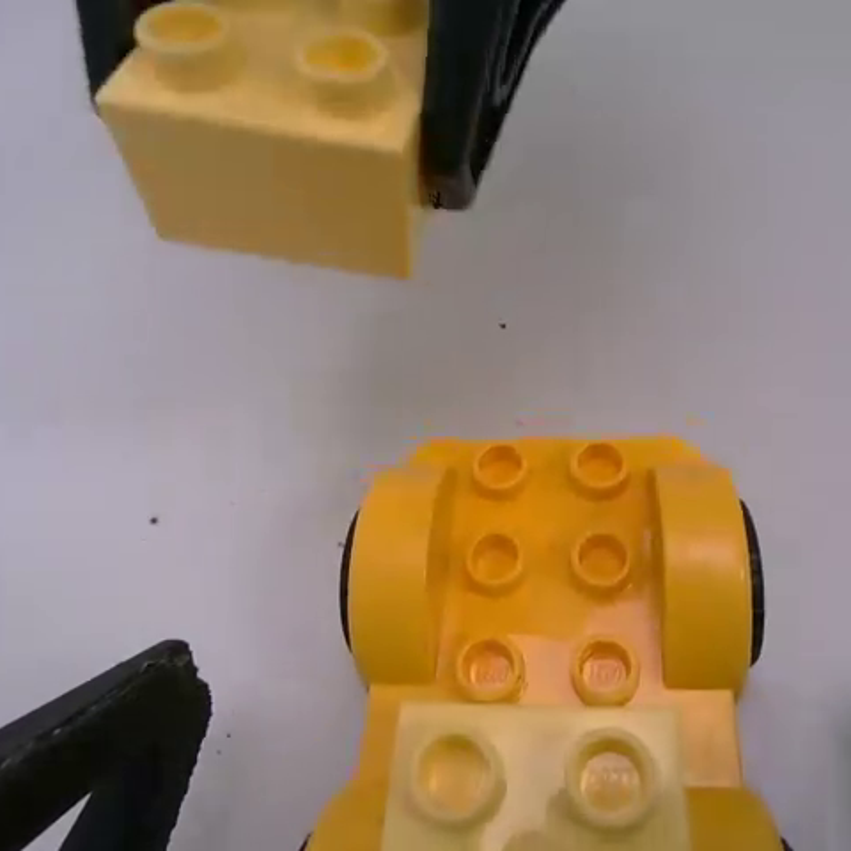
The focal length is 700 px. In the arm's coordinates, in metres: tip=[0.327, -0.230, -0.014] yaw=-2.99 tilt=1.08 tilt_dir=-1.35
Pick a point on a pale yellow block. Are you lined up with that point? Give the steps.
Pale yellow block: pixel (532, 780)
Where the gripper would land if it went straight down: (534, 683)
Offset right in the image ~ 0.003 m
Offset up in the image ~ -0.016 m
Image right, in the arm's axes = (cos(yaw), sin(yaw)) = (cos(-2.99), sin(-2.99)) = (-0.989, -0.151)
Image up, in the arm's axes = (-sin(yaw), cos(yaw)) = (0.151, -0.989)
Move = offset right * image right + offset up * image up = 0.003 * (-0.989, -0.151) + (-0.016) * (0.151, -0.989) = (-0.005, 0.015) m
New position = tip + move = (0.327, -0.230) + (-0.005, 0.015) = (0.322, -0.215) m
Length of the move = sqrt((-0.005)**2 + 0.015**2) = 0.016 m
Lined up (within 0.02 m)? 0.016 < 0.02, so yes
